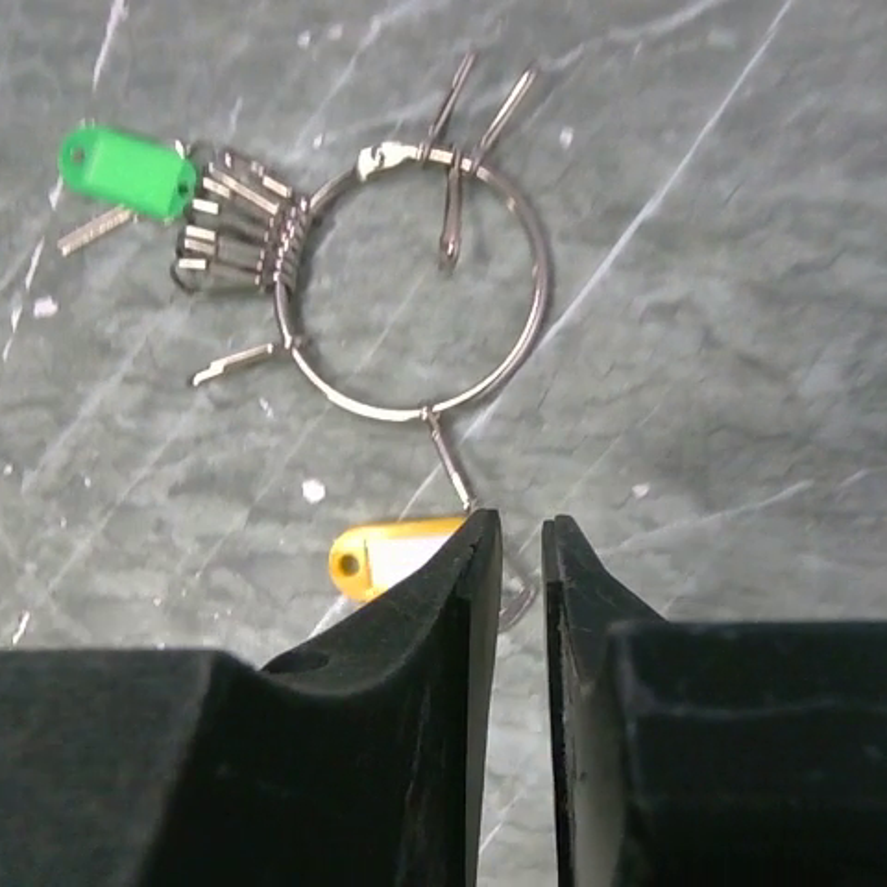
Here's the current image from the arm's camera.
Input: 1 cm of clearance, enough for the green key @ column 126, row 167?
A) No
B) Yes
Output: A
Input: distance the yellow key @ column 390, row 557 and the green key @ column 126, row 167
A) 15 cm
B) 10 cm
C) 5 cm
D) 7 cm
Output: A
